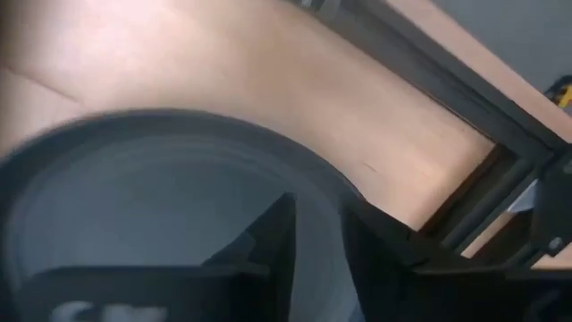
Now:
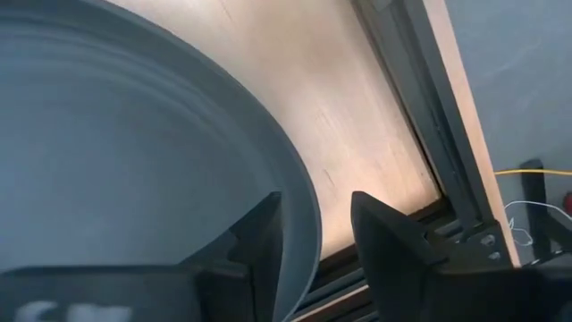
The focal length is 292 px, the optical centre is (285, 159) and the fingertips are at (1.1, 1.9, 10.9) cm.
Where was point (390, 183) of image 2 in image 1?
[437, 154]
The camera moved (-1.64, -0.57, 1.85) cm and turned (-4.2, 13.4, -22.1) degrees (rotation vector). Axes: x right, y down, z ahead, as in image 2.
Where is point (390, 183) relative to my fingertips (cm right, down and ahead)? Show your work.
Same point in image 1: (437, 154)
Lens distortion: small
With the camera's turn undone = (437, 154) rotated by (4.2, -13.4, 22.1) degrees = (355, 175)
Disparity in x = 355 - 390 = -35 px
Pixels from centre = 355 - 285 = 70 px
Depth = (focal length × move right - pixels from centre × move ahead) / disparity = (292 × (-1.64) - 70 × 1.85) / (-35) = (-478.88 - 129.5) / (-35) = -608.38 / (-35) = 17.4 cm
Right of the camera = (x - centre x) × depth / focal length = (390 - 285) × 17.4 / 292 = 6.3 cm
Down from the camera = (y - centre y) × depth / focal length = (183 - 159) × 17.4 / 292 = 1.4 cm
From the fingertips = (right, down, depth) - fingertips = (6.3, 1.4, 17.4) - (1.1, 1.9, 10.9) = (5.2, -0.5, 6.5) cm
Would closing now pinch that exact spot? no
